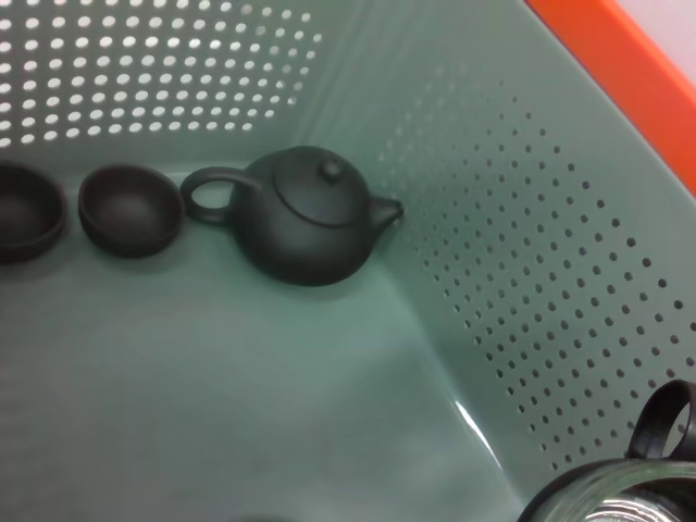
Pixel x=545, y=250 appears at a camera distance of 30 cm.
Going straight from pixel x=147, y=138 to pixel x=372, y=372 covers 17 cm.
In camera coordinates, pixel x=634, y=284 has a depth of 27 cm.
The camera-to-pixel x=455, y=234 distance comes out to 34 cm.
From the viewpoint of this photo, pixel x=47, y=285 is 31 cm away.
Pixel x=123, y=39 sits 29 cm from the camera.
